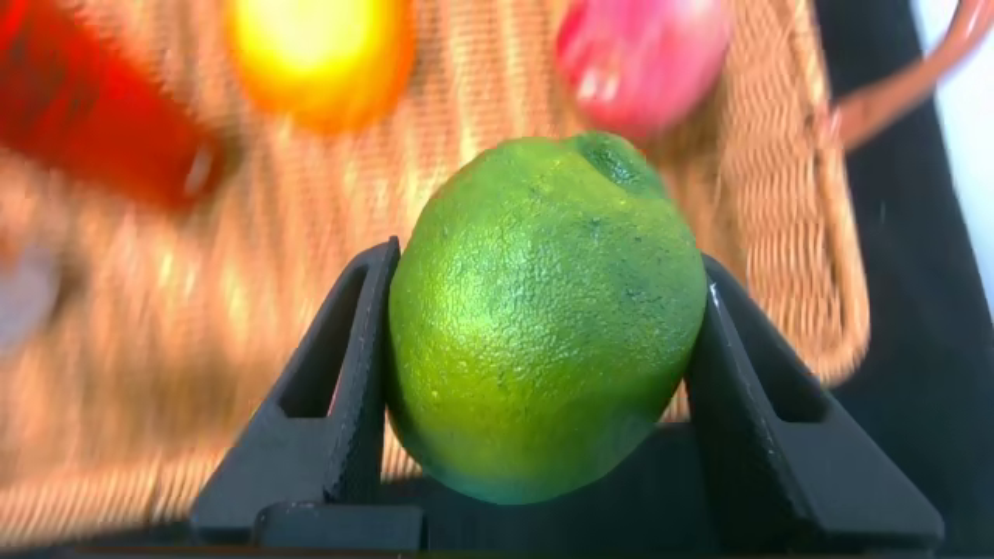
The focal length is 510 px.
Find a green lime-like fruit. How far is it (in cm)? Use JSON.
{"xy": [550, 284], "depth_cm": 8.5}
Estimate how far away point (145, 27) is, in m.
0.228
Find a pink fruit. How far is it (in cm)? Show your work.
Location: (640, 47)
Endpoints: (558, 69), (721, 69)
Span in pixels = 721 - 558 = 163 px
True span ≈ 6.8 cm
Distance = focal length * true span / span in pixels = 510 * 6.8 / 163 = 21.3 cm
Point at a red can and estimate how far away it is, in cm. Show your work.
Location: (90, 121)
Endpoints: (50, 164), (132, 64)
Span in pixels = sqrt((132 - 50)^2 + (164 - 64)^2) = 129 px
True span ≈ 3.9 cm
Distance = focal length * true span / span in pixels = 510 * 3.9 / 129 = 15.4 cm
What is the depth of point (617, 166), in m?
0.096
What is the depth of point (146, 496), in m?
0.157
